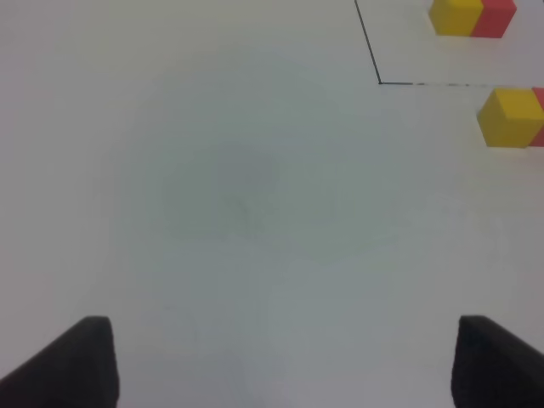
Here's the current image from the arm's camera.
Q: So how far away from us is pixel (360, 391) in this picture in centimetres? A rough figure will do. Tell me briefly.
A: Roughly 32 cm.
Q: distance from camera to pixel (467, 263) in centimetres? A rough figure will do. Answer in a sentence.
A: I'd estimate 38 cm.
Q: dist pixel (443, 291) to pixel (467, 263) in centimetres? A rough figure will do. Tell me briefly.
A: Roughly 3 cm in a straight line.
Q: the depth at pixel (103, 245) in centimetres? A rough figure will do. Tell me briefly.
A: About 37 cm.
Q: How far is pixel (443, 291) from me, looking through this camera in centimetres? A rough figure will do. Tell me briefly.
A: Somewhere near 36 cm.
